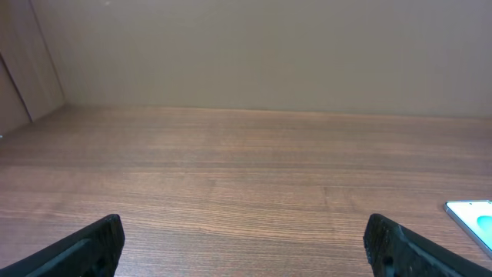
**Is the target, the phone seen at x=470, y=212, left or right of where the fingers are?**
right

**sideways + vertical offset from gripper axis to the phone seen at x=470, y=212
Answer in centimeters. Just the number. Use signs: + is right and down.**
29.4, 15.6

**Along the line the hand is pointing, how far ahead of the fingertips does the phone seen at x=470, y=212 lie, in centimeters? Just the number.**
17.8

